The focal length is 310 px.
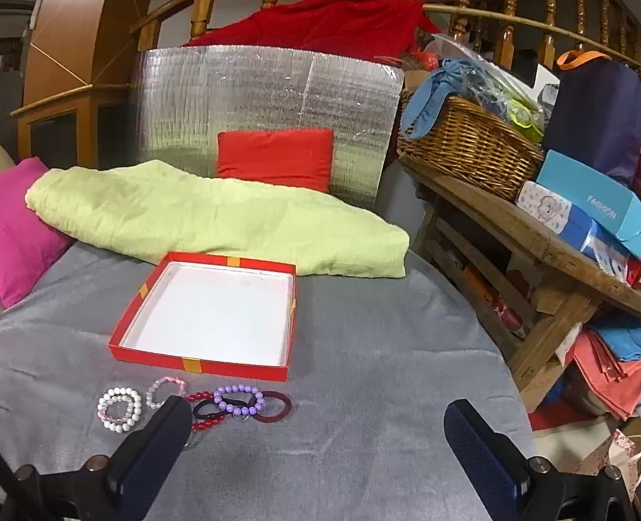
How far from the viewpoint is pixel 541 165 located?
2.115ft

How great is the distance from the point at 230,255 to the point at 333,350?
0.960 feet

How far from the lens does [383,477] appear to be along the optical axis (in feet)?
0.922

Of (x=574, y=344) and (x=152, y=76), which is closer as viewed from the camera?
(x=574, y=344)

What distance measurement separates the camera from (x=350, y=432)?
32.9 centimetres

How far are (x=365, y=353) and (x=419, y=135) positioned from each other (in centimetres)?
56.4

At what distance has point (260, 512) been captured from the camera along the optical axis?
226mm

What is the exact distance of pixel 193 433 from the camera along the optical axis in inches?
11.35

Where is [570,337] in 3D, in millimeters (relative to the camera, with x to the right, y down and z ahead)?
(720, 182, 635)

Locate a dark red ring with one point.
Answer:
[279,408]

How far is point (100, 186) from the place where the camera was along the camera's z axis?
1.863ft

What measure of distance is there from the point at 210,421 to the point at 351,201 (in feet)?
3.316

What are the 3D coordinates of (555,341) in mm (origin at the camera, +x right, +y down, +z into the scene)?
(572, 168, 554)

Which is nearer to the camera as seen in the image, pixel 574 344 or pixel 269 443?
pixel 269 443

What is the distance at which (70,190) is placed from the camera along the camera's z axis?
49.9cm

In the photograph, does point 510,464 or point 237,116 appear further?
point 237,116

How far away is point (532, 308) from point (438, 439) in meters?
0.507

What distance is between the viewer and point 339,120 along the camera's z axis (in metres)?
1.048

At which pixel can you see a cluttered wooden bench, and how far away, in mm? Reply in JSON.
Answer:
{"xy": [547, 254], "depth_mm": 400}
